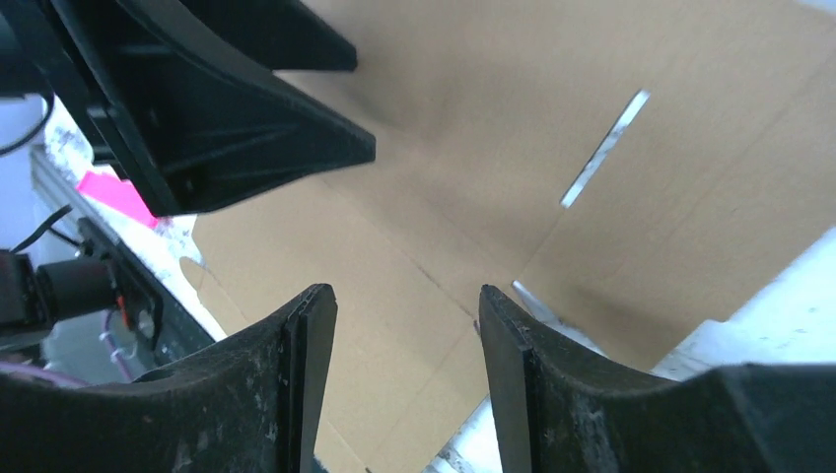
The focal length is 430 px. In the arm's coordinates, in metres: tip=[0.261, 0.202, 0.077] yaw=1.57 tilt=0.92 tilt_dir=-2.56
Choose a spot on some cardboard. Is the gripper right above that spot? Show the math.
Cardboard: at (489, 91)
Going straight down, the gripper lands at: (488, 262)
Error right in the picture: about 0.002 m
Error up in the picture: about 0.076 m
Picture right, in the arm's axes = (cos(yaw), sin(yaw)) = (cos(1.57), sin(1.57)) = (0.001, 1.000)
Picture up, in the arm's axes = (-sin(yaw), cos(yaw)) = (-1.000, 0.001)
Move = error right * picture right + error up * picture up = 0.002 * (0.001, 1.000) + 0.076 * (-1.000, 0.001) = (-0.076, 0.002) m
Target = tip + move = (0.261, 0.202) + (-0.076, 0.002) = (0.185, 0.204) m
Length of the move = sqrt((-0.076)^2 + 0.002^2) = 0.076 m
Lined up (within 0.02 m)? 0.076 >= 0.02, so no
